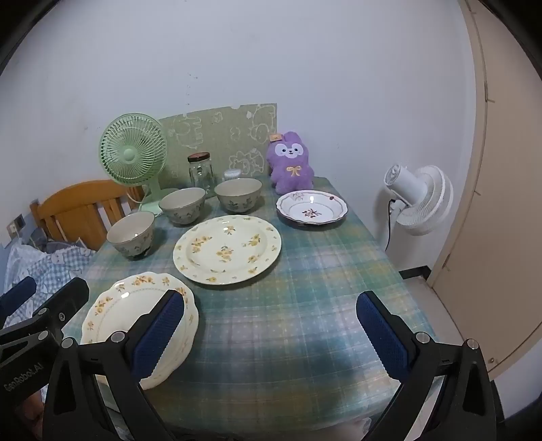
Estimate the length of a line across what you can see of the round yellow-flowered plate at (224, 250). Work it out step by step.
True size: about 20.5 cm
Edges: (174, 263), (280, 236)
Apparent size = sqrt((280 - 174)^2 + (263 - 236)^2) = 109 px
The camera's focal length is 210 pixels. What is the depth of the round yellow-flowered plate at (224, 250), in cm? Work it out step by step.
Depth = focal length * true size / apparent size = 210 * 20.5 / 109 = 39.5 cm
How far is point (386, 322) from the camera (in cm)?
7.5
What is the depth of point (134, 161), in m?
0.450
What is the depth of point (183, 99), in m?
0.575
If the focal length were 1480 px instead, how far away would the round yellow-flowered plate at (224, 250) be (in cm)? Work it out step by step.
Depth = focal length * true size / apparent size = 1480 * 20.5 / 109 = 278.3 cm
